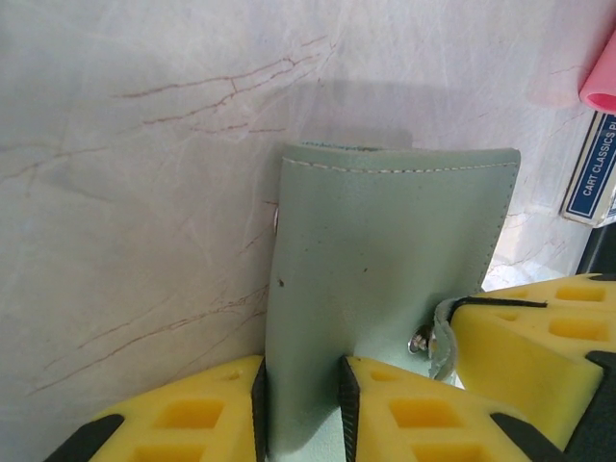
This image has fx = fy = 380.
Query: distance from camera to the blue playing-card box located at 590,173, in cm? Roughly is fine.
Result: Its depth is about 18 centimetres.
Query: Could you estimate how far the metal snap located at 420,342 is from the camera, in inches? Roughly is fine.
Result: Depth: 4 inches.
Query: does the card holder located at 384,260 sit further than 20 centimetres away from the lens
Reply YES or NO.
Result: NO
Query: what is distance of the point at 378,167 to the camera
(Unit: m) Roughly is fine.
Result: It's roughly 0.07 metres from the lens.
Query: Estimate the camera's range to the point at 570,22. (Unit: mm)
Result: 133 millimetres.
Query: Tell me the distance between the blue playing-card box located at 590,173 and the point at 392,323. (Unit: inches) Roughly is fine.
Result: ~6 inches
